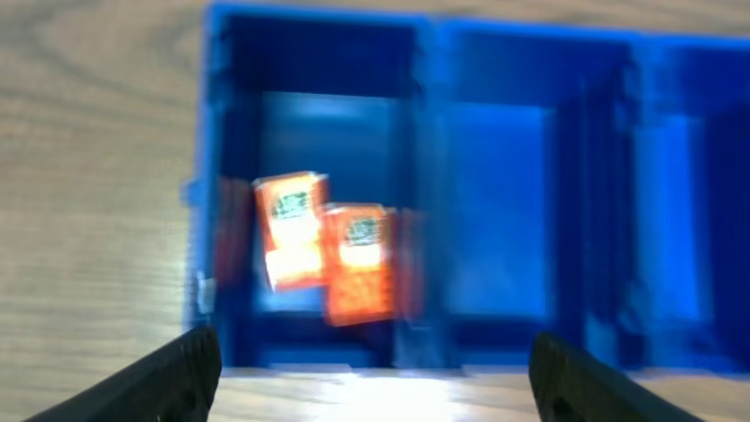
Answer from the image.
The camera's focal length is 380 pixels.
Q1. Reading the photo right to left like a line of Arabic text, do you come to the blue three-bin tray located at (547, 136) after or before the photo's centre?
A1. before

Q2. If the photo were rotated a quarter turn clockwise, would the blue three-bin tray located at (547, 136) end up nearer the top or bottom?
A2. bottom

